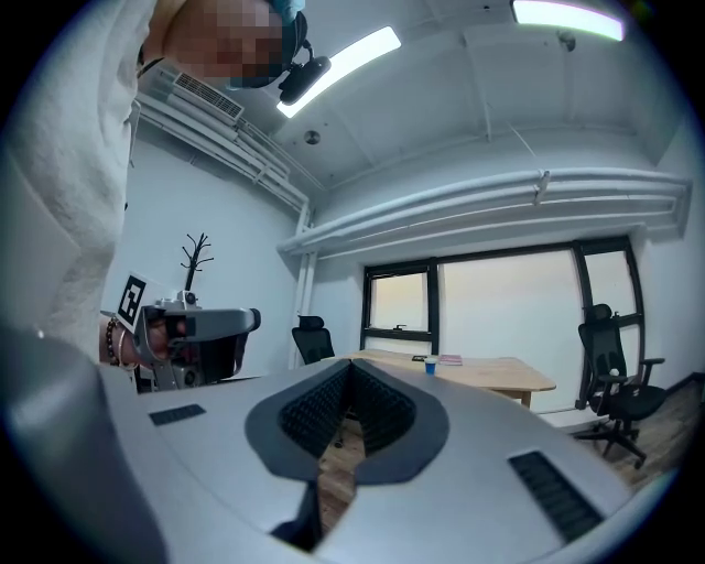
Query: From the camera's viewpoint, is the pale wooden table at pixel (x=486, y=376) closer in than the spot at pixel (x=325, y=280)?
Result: yes
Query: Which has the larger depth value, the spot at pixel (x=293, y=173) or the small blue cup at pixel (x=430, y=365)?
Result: the spot at pixel (x=293, y=173)
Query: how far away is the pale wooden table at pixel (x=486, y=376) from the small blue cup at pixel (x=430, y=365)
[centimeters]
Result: 34.1 centimeters
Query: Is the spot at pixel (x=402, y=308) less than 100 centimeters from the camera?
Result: no
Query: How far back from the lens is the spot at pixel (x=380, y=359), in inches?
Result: 49.8 inches
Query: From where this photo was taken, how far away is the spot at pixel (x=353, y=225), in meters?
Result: 1.698 meters
